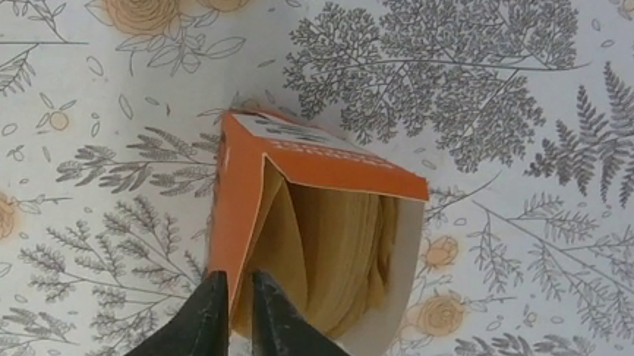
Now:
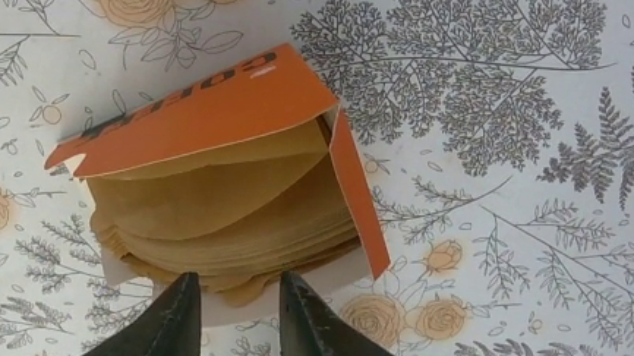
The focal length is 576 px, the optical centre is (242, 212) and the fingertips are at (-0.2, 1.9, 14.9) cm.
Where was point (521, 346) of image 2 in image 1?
[518, 340]
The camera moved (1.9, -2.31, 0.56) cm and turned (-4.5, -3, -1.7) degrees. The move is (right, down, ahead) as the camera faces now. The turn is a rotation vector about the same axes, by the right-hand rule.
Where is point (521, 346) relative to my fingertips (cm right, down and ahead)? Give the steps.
Same point in image 1: (518, 340)
Lens distortion: small
Corrected for the turn = (518, 340) rotated by (4.5, 3, 1.7) degrees = (548, 305)
Shift in y = 305 − 346 = -41 px
Pixels from centre = 305 − 212 = 93 px
Depth = (focal length × move down − pixels from centre × move ahead) ÷ shift = (576 × (-2.31) − 93 × 0.56) ÷ (-41) = (-1330.56 − 52.08) ÷ (-41) = -1382.64 ÷ (-41) = 33.7 cm
Right of the camera ≈ 16.5 cm
Down from the camera ≈ 7.9 cm
From the fingertips = (right, down, depth) − fingertips = (16.5, 7.9, 33.7) − (-0.2, 1.9, 14.9) = (16.7, 6.0, 18.8) cm
Between the fingers? no
